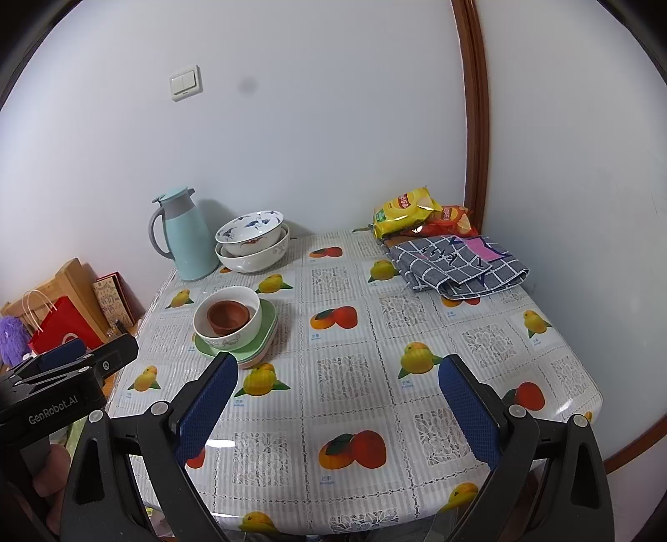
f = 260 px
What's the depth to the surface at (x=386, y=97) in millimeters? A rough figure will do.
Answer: 548
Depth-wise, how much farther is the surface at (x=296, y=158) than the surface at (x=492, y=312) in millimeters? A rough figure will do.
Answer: 203
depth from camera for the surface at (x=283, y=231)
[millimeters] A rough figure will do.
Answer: 633
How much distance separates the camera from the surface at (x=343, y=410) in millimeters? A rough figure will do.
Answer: 315
